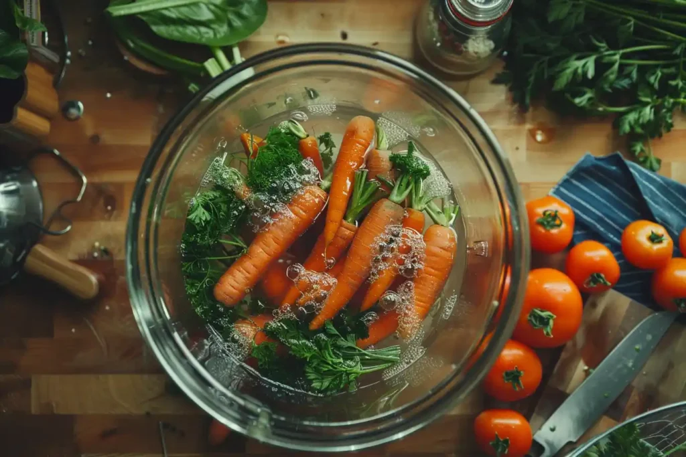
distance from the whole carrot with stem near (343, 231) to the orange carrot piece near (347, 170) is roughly 2.2 inches
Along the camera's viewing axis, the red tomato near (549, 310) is 29.1 inches out.
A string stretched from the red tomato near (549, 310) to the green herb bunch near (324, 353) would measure 8.8 inches.
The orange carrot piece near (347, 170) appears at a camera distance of 27.9 inches.
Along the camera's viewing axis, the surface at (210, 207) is 27.2 inches out.
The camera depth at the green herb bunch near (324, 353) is 26.7 inches.
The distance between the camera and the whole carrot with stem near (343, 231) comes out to 27.9 inches.
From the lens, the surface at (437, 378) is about 28.2 inches away.
